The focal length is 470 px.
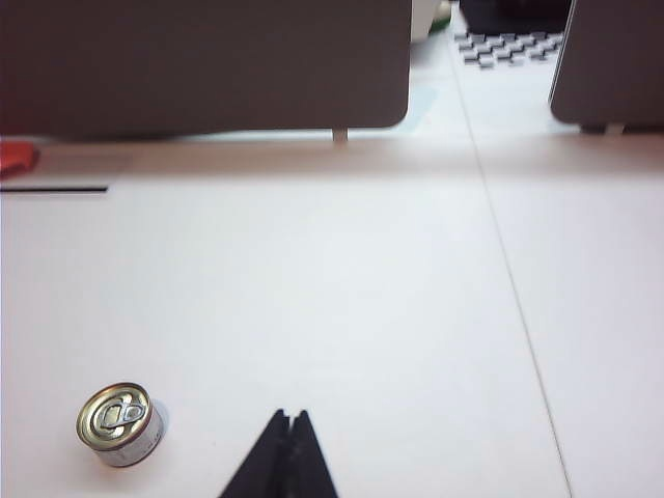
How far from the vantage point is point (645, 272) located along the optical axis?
50.5 centimetres

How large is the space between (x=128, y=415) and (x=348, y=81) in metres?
0.508

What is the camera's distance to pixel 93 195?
2.190 feet

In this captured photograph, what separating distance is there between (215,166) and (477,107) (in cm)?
45.4

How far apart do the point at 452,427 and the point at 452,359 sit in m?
0.066

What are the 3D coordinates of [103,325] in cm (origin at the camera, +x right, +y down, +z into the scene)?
(-24.1, 8.0, 48.6)

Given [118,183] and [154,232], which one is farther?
[118,183]

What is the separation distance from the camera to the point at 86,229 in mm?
608

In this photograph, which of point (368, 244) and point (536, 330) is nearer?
point (536, 330)

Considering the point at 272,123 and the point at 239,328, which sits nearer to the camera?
the point at 239,328

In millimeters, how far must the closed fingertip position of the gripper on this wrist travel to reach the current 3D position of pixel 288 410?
327

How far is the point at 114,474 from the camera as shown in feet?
1.217

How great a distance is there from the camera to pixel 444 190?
63.6 cm

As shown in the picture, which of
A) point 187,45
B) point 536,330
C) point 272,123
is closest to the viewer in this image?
point 536,330

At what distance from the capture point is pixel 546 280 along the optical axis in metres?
0.503

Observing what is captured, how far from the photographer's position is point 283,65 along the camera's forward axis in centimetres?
65.8

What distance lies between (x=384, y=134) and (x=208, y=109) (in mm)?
276

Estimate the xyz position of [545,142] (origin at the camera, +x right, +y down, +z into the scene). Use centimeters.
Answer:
(31.3, -15.8, 71.5)

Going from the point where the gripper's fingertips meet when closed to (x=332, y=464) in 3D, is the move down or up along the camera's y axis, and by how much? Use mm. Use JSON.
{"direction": "down", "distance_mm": 132}

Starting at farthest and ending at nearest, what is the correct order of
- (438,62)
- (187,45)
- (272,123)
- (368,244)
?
(438,62), (272,123), (187,45), (368,244)

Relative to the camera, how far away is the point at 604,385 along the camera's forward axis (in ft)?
1.338

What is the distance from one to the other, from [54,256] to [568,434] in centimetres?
57.6

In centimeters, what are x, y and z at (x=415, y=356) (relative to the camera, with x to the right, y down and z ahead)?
(7.2, 10.1, 43.9)

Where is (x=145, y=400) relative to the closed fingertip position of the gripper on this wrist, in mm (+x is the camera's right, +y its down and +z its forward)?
(-143, 84, 279)

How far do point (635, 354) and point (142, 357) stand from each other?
1.500ft

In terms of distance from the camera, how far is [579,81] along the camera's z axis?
67.3 centimetres

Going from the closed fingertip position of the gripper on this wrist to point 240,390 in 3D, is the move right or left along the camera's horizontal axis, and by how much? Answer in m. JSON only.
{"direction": "left", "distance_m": 0.078}
